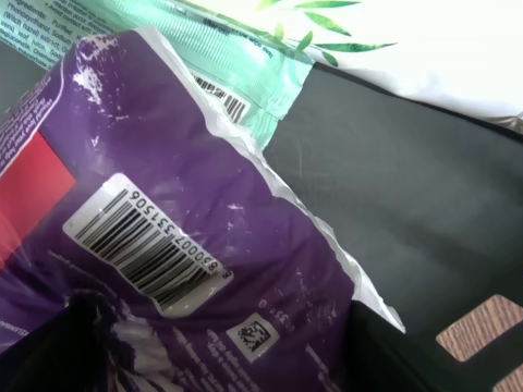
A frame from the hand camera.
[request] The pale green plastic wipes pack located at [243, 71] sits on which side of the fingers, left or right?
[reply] Right.
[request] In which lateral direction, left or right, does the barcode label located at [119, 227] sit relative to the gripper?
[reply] Left.
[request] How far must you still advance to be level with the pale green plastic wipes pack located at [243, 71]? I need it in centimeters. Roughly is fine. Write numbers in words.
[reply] Six centimetres.
